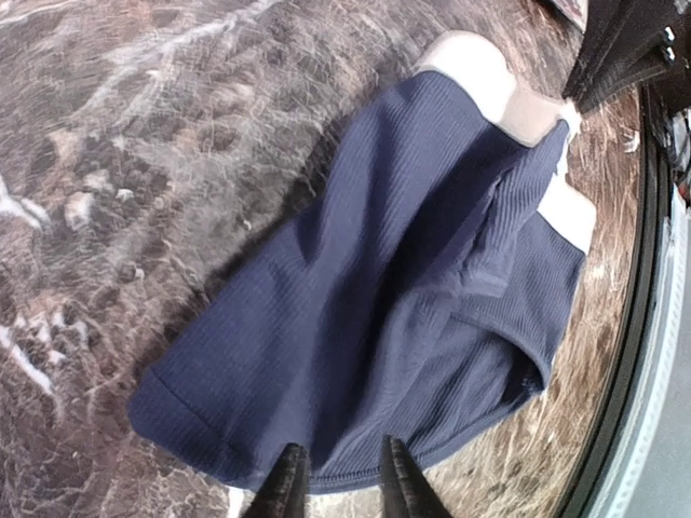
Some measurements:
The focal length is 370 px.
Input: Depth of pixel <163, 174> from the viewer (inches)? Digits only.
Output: 5.7
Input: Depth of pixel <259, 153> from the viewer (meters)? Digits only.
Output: 0.160
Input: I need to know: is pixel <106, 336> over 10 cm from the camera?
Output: yes
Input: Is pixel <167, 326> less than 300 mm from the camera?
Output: yes
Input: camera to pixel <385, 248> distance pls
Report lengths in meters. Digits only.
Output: 0.151
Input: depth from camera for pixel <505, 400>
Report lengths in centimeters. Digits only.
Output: 17.8
